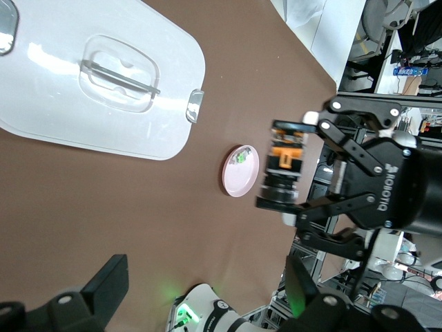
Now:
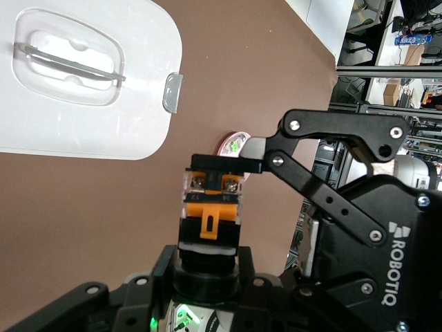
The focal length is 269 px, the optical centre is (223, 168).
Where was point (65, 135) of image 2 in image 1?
[109, 134]
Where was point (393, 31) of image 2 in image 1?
[391, 62]
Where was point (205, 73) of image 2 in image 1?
[219, 91]
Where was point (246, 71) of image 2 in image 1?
[255, 91]
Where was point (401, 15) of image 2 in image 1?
[399, 48]
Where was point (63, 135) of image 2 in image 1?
[107, 134]
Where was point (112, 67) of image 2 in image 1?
[149, 82]
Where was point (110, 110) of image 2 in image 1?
[145, 116]
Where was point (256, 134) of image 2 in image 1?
[261, 148]
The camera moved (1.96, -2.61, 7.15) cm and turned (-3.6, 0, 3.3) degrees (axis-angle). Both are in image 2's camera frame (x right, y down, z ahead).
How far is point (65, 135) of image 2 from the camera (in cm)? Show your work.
Same point in image 1: (109, 134)
Lens distortion: small
With the camera's turn undone = (109, 134) rotated by (3.6, 0, -3.3) degrees = (106, 123)
Shift in x = 106 - 65 = 41 px
Pixels from centre = 106 - 223 = -117 px
Depth = (focal length * move right - pixels from centre * move ahead) / shift = (269 * 1.96 - (-117) * 7.15) / 41 = (527.24 - (-836.55)) / 41 = 1363.79 / 41 = 33.3 cm
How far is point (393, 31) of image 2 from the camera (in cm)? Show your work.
Same point in image 1: (391, 62)
Lens distortion: small
With the camera's turn undone = (391, 62) rotated by (3.6, 0, -3.3) degrees = (389, 32)
Shift in x = 389 - 393 = -4 px, too small to triangulate
Estimated depth ~ 179.8 cm
